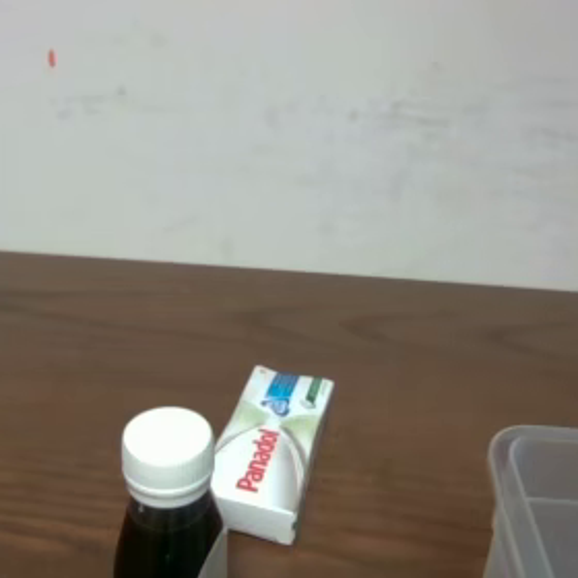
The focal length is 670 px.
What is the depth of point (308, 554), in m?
0.33
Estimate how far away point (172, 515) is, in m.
0.22
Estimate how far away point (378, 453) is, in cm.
40.2
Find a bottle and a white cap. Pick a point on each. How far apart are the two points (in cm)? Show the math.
Bottle: pixel (170, 562), depth ≈ 22.4 cm
White cap: pixel (166, 436), depth ≈ 21.9 cm
Gap across the image ≈ 4.3 cm
Depth gap = 22.4 - 21.9 = 0.5 cm
Distance = sqrt(gap across the image^2 + depth gap^2) = sqrt(4.3^2 + 0.5^2) = 4.3 cm
